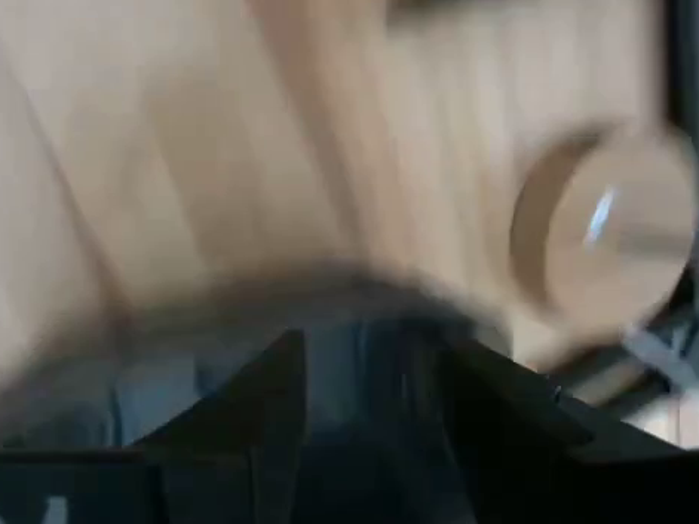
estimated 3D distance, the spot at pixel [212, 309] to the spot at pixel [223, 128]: 9.9 cm
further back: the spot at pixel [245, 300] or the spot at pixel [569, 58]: the spot at pixel [569, 58]
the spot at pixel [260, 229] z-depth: 27.1 cm
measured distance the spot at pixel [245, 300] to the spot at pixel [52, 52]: 15.3 cm
